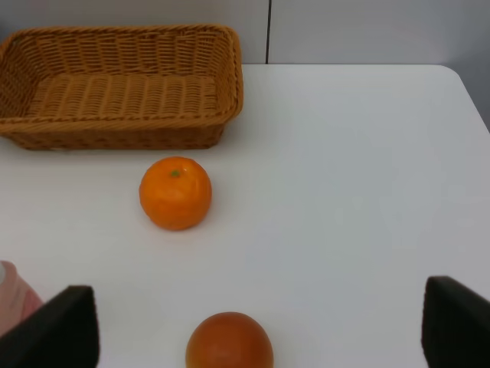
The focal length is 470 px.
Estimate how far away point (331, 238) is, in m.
0.457
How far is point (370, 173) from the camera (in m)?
0.516
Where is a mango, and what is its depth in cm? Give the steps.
Location: (230, 342)
Edges: (189, 340), (269, 340)
Apparent span = 269 - 189 = 80 px
Physical span ≈ 5.9 cm
Distance from the camera = focal length × physical span / apparent span = 470 × 5.9 / 80 = 34.7 cm
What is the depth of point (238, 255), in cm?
44.3
